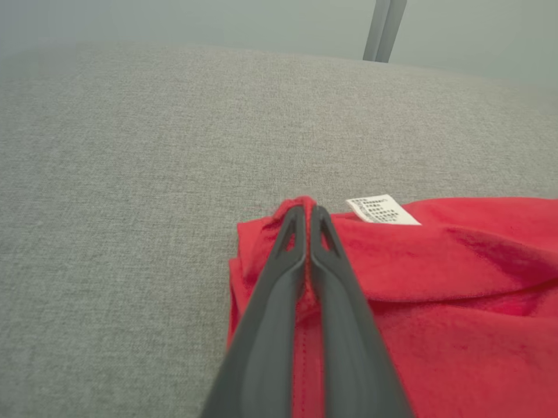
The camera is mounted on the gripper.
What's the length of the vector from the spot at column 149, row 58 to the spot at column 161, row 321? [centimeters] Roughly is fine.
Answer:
27 centimeters
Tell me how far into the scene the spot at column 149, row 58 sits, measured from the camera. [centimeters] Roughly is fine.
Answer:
29 centimeters
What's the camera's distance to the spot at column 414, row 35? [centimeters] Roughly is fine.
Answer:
61 centimeters
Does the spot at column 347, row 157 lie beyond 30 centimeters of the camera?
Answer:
no
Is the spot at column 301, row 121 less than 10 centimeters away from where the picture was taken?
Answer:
no
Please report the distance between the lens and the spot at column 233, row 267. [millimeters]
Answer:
139 millimeters
